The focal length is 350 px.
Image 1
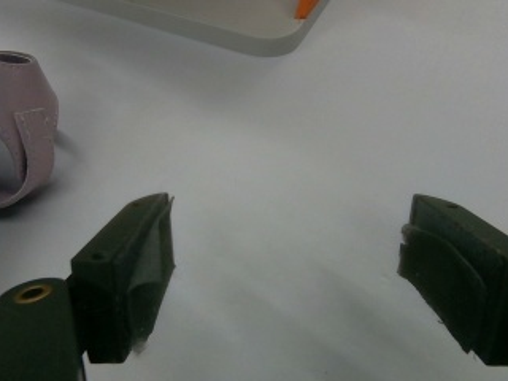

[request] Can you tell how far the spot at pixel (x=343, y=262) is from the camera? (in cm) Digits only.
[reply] 13.6
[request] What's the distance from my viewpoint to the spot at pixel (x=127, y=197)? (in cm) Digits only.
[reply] 15.2
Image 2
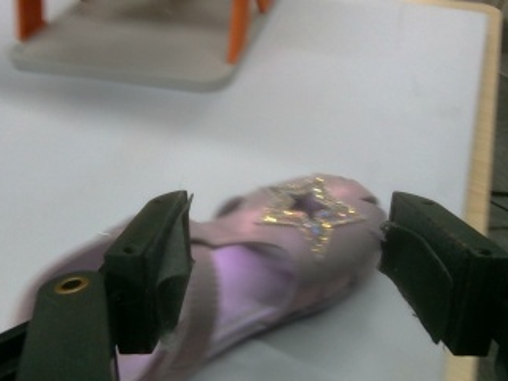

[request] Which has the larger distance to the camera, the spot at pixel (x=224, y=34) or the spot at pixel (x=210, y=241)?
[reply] spot at pixel (x=224, y=34)
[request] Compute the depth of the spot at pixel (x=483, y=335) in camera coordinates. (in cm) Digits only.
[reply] 7.0
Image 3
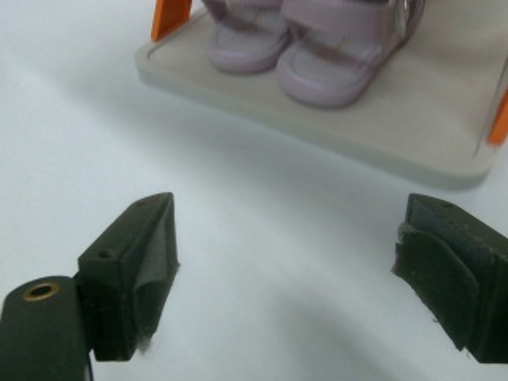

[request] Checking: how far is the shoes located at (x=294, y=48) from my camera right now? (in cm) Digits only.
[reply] 22.7
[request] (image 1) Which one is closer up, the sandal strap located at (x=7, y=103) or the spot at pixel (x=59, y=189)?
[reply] sandal strap located at (x=7, y=103)
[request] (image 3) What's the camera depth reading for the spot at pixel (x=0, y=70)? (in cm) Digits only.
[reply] 27.5
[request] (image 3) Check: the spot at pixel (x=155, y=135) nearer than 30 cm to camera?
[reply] yep
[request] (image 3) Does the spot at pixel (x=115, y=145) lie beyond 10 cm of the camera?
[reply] yep
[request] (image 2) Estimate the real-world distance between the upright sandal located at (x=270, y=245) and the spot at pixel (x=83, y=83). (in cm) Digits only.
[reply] 28.1
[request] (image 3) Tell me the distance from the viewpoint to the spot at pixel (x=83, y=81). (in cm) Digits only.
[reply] 25.7
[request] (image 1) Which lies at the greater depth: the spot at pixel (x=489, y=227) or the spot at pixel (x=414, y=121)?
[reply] spot at pixel (x=414, y=121)
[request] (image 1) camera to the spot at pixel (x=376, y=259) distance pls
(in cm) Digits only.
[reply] 13.7
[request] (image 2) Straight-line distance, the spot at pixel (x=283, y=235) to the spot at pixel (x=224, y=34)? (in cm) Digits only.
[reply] 28.2
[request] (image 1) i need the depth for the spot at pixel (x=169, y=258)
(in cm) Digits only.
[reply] 9.3
